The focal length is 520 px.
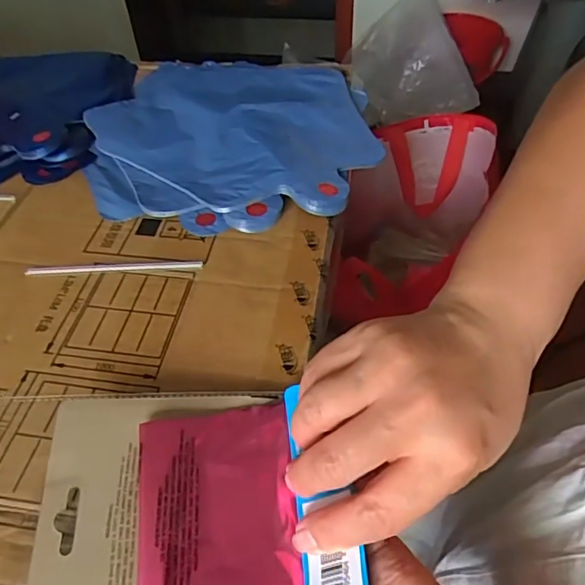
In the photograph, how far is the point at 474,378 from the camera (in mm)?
216

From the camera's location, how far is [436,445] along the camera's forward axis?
20.0cm

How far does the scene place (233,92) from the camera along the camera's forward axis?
51.5cm

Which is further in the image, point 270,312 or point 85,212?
point 85,212

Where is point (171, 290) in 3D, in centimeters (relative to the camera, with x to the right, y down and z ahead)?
(-8.0, -0.1, 34.8)

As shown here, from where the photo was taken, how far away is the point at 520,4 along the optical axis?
201.6 cm

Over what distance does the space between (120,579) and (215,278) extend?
18.4 centimetres

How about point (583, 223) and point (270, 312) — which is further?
point (270, 312)

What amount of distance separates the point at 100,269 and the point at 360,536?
0.797 ft

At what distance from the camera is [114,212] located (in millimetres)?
401

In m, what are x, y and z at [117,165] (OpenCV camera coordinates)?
(-0.148, -0.107, 0.437)

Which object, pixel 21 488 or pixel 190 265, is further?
pixel 190 265

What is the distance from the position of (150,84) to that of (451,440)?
0.493 meters

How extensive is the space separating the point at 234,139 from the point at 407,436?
1.056ft

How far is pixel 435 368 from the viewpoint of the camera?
0.691 ft

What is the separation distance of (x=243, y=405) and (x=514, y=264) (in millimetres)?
154

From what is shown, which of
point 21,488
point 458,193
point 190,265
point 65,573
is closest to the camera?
point 65,573

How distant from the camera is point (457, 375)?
21.2 cm

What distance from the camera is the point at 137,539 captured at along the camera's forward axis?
0.761ft

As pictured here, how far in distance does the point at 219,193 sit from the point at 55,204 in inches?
5.31

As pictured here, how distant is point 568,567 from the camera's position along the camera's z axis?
0.255m

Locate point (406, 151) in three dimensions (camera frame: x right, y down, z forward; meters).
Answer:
(0.180, -0.223, 0.823)

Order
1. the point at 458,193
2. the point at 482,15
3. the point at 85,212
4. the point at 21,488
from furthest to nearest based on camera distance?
the point at 482,15 → the point at 458,193 → the point at 85,212 → the point at 21,488
